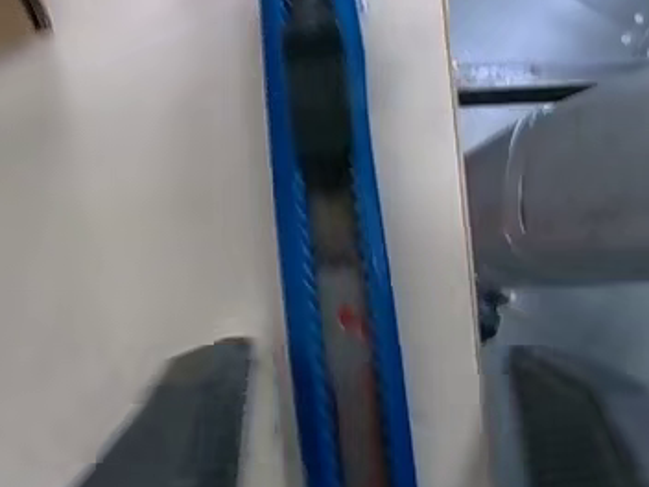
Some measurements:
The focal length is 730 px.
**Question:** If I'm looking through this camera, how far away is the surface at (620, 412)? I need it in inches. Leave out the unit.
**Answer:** 3.2

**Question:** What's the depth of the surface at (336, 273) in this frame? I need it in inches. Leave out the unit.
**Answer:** 4.4

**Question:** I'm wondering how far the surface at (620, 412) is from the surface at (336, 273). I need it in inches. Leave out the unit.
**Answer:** 1.8

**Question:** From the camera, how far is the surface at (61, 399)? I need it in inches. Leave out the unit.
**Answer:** 4.3

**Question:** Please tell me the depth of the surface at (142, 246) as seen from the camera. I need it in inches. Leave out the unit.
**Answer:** 4.7

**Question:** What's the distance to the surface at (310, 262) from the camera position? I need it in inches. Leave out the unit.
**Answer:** 4.3

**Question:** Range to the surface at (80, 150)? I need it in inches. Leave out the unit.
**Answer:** 4.9

